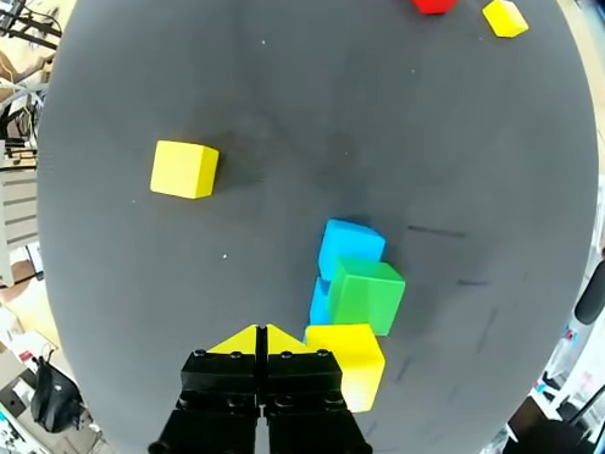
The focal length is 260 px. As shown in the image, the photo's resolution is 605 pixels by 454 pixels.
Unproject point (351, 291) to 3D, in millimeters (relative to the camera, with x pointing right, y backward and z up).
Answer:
(22, -111, -28)

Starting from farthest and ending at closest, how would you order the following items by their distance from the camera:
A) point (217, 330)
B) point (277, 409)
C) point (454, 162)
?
point (217, 330)
point (454, 162)
point (277, 409)

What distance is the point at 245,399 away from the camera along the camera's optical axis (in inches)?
2.47

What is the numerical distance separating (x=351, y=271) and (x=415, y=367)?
0.497 feet

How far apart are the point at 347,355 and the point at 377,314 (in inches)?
1.22

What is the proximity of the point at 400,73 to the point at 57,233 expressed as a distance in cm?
32.2

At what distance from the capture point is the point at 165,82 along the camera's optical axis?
144 mm

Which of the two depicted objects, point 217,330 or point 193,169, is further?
point 217,330

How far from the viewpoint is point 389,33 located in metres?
0.140

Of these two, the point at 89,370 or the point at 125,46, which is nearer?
the point at 125,46

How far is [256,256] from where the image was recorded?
169mm

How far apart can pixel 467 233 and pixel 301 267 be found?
0.129 m

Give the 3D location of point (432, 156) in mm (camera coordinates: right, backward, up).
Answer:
(91, -157, 48)

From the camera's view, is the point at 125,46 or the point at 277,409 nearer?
the point at 277,409

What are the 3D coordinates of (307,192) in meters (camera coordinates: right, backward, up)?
(0.004, -0.161, 0.022)

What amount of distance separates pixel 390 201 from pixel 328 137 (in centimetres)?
5.8

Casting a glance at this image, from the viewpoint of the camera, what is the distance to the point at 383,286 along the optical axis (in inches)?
4.34

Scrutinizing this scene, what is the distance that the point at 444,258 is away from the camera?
0.171 m

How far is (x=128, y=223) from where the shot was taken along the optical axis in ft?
0.535

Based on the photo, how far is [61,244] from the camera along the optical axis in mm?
165

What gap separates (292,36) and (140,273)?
0.209m

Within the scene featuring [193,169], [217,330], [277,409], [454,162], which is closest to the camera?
[277,409]

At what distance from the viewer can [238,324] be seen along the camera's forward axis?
0.585 feet
